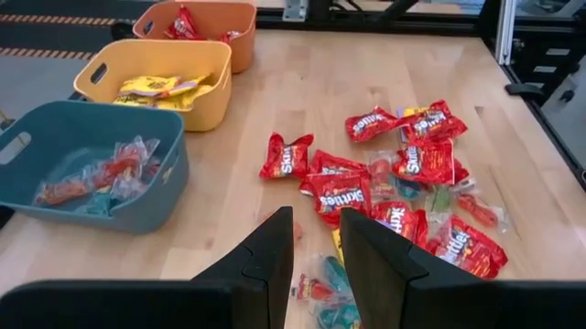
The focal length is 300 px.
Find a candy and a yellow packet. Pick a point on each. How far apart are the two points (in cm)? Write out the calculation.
Candy: pixel (459, 245), depth ≈ 32.2 cm
Yellow packet: pixel (143, 86), depth ≈ 46.8 cm
Difference in the image plane ≈ 47.2 cm
Depth difference = 46.8 - 32.2 = 14.6 cm
Total distance = √(difference in the image plane² + depth difference²) = √(47.2² + 14.6²) = 49.4 cm
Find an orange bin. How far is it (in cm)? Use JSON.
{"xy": [221, 17], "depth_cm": 58.9}
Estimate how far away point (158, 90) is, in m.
0.46
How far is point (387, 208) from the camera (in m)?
0.34
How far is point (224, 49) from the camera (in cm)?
46.5
